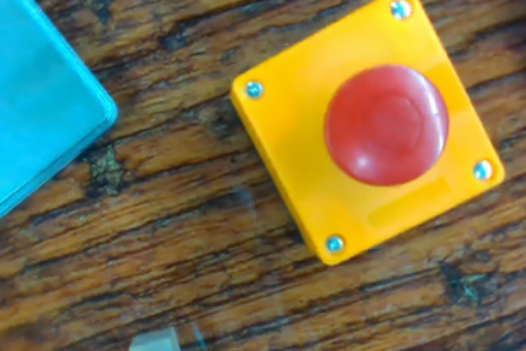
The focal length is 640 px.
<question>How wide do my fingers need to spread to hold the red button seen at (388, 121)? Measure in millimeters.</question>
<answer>40</answer>
